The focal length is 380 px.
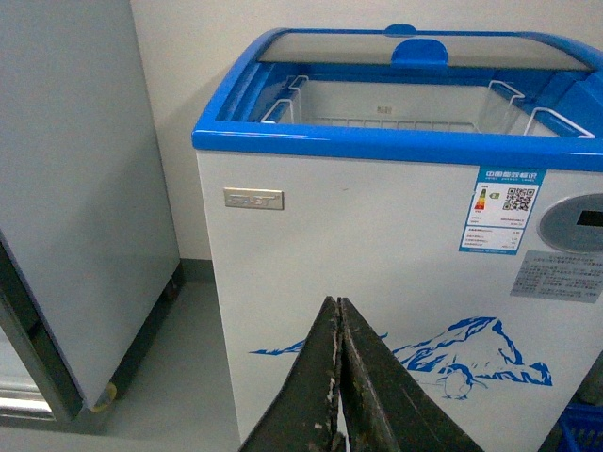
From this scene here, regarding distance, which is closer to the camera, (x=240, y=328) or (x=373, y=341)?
(x=373, y=341)

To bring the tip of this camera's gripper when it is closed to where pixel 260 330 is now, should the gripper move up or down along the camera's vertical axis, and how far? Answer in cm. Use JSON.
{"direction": "down", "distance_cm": 11.7}

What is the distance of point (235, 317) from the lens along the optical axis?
52.2 cm

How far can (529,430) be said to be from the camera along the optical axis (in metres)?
0.581

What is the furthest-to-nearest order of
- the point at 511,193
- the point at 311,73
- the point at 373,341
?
the point at 311,73 > the point at 511,193 > the point at 373,341

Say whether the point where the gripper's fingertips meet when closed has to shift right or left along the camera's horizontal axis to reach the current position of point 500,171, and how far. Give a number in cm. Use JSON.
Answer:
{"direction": "right", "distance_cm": 18.5}

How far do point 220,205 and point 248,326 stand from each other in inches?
7.42

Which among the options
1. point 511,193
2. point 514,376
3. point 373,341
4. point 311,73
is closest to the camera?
point 373,341

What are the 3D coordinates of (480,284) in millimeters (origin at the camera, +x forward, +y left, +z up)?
(439, -210, -63)

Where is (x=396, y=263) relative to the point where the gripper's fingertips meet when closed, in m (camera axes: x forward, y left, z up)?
(0.336, -0.101, -0.016)

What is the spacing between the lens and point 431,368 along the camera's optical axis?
0.524 m

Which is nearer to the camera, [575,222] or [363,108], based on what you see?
[575,222]

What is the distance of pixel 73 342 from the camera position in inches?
28.86

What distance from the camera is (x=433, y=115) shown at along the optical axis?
2.685 feet

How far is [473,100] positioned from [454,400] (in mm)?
596

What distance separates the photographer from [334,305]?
0.093 m

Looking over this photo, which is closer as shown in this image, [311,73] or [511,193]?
[511,193]

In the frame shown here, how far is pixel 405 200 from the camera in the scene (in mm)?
396

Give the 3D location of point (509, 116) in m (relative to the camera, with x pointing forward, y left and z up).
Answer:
(0.681, -0.380, 0.210)

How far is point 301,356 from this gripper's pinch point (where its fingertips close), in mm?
28

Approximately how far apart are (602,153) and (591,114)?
0.575ft

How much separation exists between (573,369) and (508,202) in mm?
287

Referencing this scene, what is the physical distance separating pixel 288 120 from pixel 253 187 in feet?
0.792

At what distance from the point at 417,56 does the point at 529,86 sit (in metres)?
0.235

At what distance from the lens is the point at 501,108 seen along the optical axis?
0.713m

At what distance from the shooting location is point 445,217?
15.73 inches

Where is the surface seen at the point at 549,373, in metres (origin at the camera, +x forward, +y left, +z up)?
(0.506, -0.338, -0.193)
